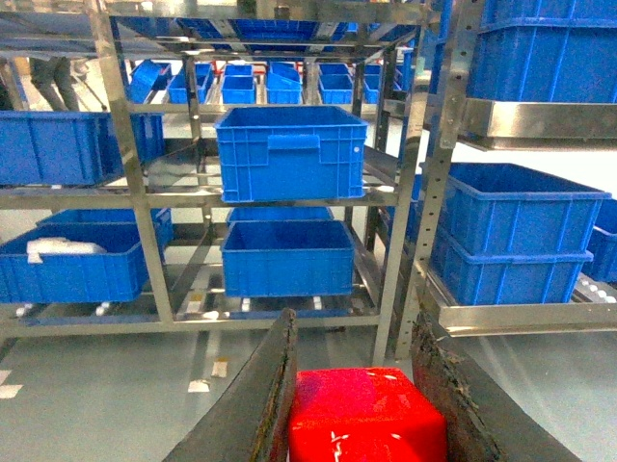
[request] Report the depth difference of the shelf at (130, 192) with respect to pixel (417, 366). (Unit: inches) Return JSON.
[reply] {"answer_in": 32.7}
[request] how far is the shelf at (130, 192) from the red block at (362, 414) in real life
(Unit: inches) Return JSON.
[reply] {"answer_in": 37.7}
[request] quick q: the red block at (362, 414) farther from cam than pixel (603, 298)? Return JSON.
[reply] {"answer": false}
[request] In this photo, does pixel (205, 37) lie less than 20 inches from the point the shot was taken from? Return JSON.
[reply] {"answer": false}
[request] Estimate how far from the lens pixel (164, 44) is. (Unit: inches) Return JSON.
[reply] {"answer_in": 43.3}
